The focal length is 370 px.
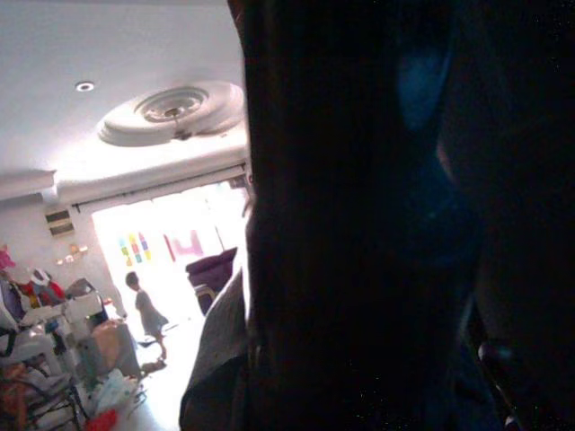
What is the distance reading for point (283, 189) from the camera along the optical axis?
0.093 meters

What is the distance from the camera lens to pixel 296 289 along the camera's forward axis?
8.9cm
